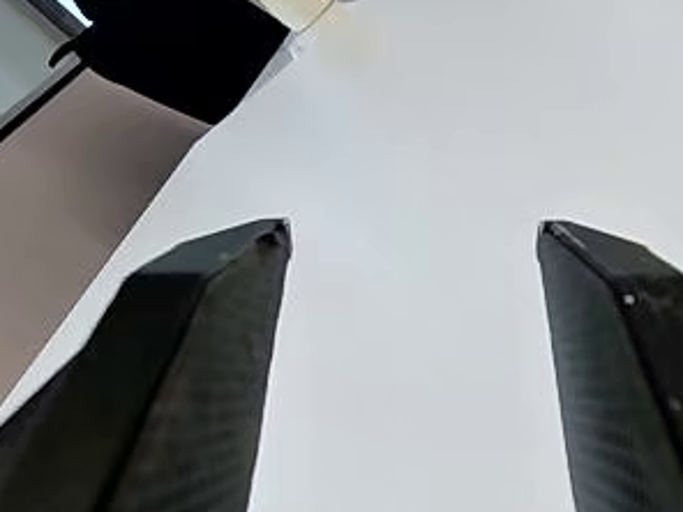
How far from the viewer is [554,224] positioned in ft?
0.317

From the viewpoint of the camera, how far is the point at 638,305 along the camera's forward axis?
0.214ft

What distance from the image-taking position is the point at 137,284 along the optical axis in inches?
2.94

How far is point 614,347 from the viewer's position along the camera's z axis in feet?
0.218

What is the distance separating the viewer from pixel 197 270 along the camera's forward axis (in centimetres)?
7.5

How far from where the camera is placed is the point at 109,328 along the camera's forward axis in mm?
70

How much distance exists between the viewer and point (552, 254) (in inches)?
3.70
